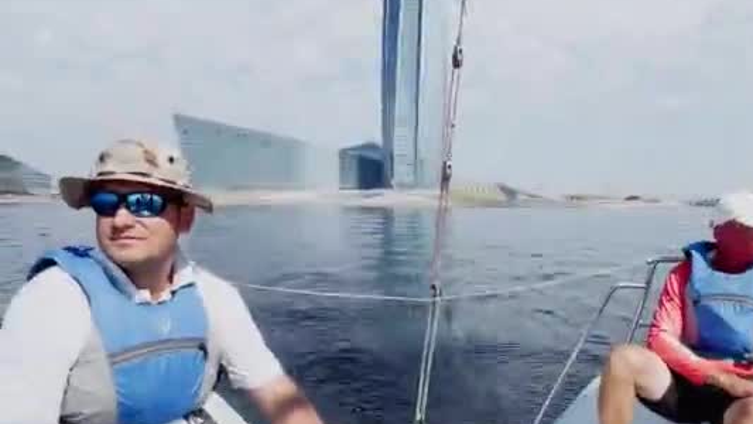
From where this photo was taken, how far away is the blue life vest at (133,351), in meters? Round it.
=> Around 1.78 meters.
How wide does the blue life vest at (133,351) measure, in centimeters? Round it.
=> Around 38 centimeters.
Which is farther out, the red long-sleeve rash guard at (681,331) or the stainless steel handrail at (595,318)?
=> The stainless steel handrail.
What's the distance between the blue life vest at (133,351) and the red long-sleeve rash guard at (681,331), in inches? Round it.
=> Around 68 inches.
